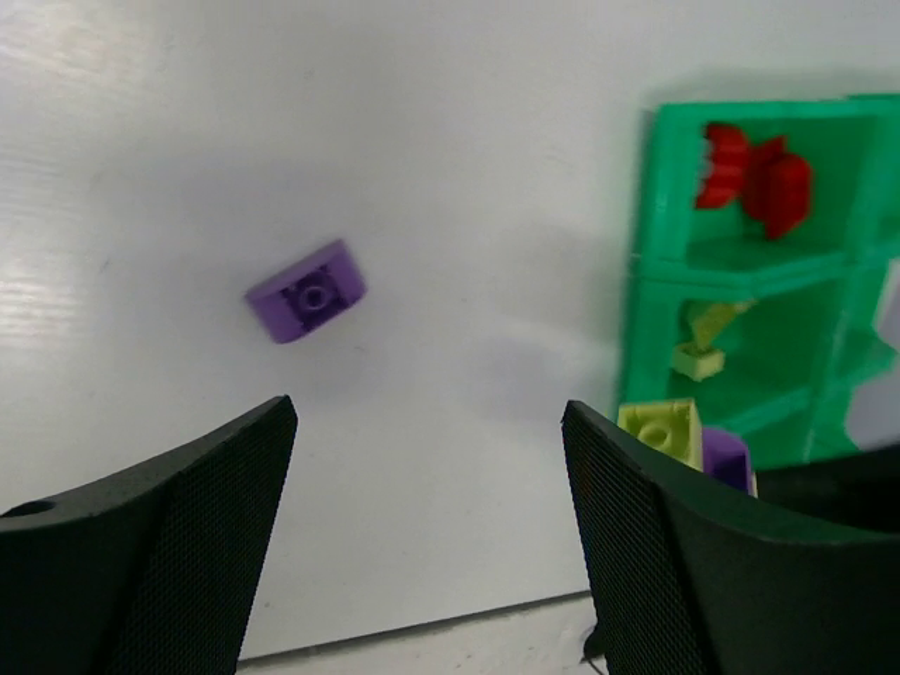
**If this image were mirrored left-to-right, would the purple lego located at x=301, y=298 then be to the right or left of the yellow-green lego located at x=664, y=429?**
right

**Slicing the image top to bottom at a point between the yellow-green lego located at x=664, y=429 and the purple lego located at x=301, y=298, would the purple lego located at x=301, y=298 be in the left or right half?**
left

